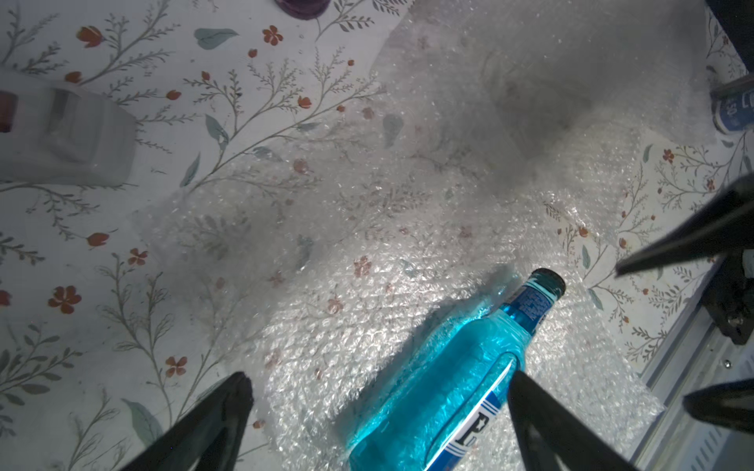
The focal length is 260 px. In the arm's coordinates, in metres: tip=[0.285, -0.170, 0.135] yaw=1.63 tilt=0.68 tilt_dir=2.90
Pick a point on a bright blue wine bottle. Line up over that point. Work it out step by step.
Bright blue wine bottle: pixel (438, 404)
Going straight down, the gripper lands at: (341, 329)
Error right in the picture ≈ 0.058 m
Error up in the picture ≈ -0.038 m
Picture right, in the arm's axes = (cos(yaw), sin(yaw)) = (cos(1.63), sin(1.63)) = (-0.059, 0.998)
Picture up, in the arm's axes = (-sin(yaw), cos(yaw)) = (-0.998, -0.059)
Move = error right × picture right + error up × picture up = 0.058 × (-0.059, 0.998) + (-0.038) × (-0.998, -0.059) = (0.035, 0.060) m
Target = tip + move = (0.285, -0.170) + (0.035, 0.060) = (0.320, -0.110) m
Length of the move = √(0.035² + 0.060²) = 0.069 m
Lined up already (within 0.02 m)? 0.069 ≥ 0.02, so no
